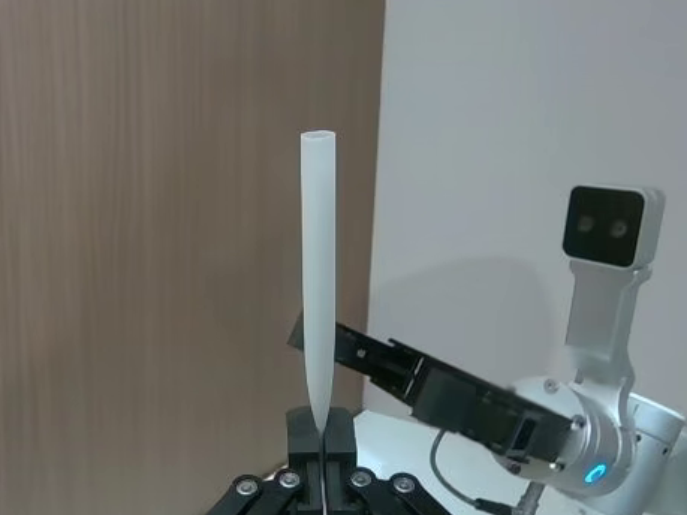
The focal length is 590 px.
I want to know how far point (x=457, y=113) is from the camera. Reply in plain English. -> 80.5 cm from the camera.
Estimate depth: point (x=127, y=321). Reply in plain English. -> It's roughly 47.5 cm from the lens.
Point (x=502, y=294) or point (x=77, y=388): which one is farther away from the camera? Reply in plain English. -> Point (x=502, y=294), by depth.
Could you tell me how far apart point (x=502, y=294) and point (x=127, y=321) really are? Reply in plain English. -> 51.4 cm
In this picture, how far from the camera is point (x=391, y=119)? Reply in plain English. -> That's 84.9 cm.
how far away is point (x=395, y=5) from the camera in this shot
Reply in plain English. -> Point (x=395, y=5) sits about 82.6 cm away.
